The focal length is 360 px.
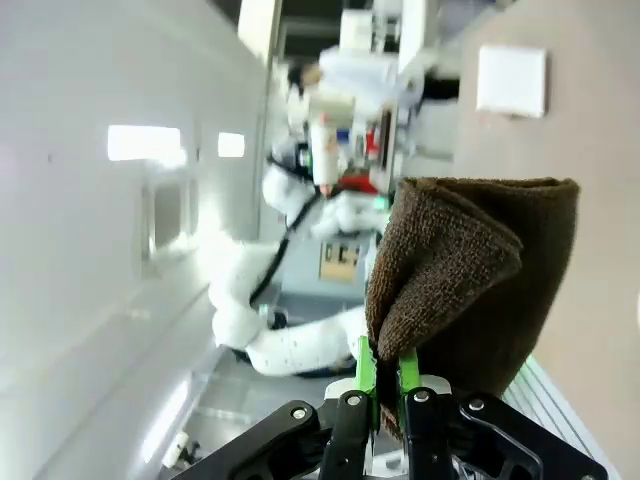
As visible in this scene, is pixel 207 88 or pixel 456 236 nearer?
pixel 456 236

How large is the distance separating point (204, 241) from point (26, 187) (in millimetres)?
2399

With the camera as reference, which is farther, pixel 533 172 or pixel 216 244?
pixel 216 244

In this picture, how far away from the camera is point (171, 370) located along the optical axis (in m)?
2.960

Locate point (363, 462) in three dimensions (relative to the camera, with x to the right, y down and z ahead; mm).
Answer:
(12, 51, 77)

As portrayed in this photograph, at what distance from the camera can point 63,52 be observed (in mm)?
1346

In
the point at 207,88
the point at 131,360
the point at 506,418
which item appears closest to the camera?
the point at 506,418

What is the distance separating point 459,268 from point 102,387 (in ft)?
8.187

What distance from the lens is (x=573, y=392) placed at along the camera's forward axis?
339 mm

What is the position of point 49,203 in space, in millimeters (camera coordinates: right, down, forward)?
(-1333, -239, 1488)

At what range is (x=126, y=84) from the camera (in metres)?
1.996

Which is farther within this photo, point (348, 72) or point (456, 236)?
point (348, 72)

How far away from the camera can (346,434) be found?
86 millimetres

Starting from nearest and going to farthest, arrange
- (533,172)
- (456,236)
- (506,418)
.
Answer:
(506,418)
(456,236)
(533,172)

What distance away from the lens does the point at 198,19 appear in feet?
9.171

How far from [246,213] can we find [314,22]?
120.84 inches

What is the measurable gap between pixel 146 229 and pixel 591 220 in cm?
270.1

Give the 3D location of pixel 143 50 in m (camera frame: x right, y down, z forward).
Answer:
(-1.194, -1.400, 2.088)

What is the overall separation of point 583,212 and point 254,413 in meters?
3.516

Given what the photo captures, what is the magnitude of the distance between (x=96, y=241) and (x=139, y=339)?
0.897 meters

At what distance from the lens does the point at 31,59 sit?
1.139 m

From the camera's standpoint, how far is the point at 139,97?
7.179 ft

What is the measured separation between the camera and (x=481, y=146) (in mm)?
722
